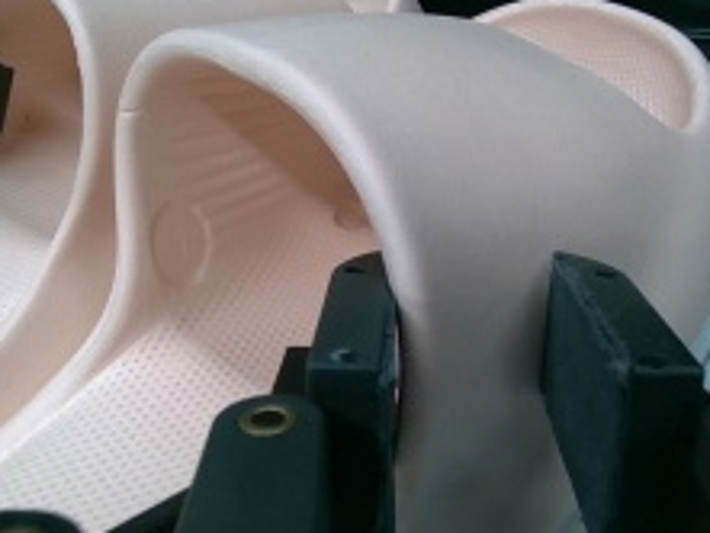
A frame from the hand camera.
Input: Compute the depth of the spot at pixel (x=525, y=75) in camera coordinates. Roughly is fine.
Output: Roughly 12 centimetres.
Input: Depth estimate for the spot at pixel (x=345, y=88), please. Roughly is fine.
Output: Close to 9 centimetres.
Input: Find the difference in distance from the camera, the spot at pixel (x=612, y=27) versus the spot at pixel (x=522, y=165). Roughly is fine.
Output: About 8 centimetres further away.
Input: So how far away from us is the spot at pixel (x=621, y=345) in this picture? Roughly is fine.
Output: About 7 centimetres from the camera.
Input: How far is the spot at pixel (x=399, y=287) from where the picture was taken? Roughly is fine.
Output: I'd estimate 9 centimetres.
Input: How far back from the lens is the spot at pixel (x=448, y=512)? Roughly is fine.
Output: Somewhere near 9 centimetres.
